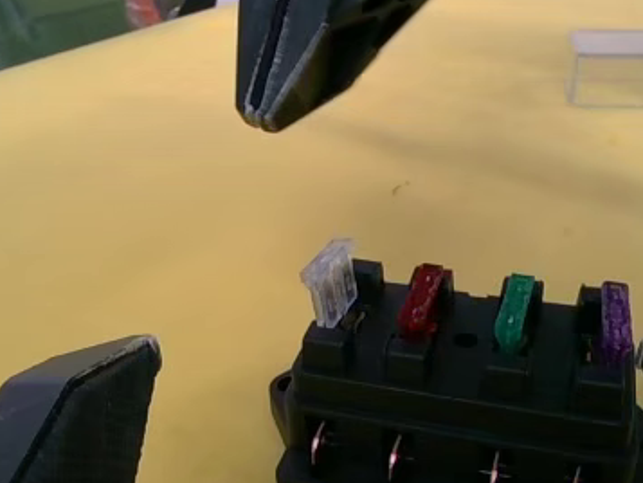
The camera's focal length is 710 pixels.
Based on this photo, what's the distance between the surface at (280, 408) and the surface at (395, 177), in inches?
Close to 5.1 in.
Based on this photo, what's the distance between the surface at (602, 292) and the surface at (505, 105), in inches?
Close to 7.9 in.
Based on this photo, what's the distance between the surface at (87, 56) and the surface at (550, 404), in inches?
Close to 15.5 in.
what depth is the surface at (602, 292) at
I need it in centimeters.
About 13.2 cm from the camera.
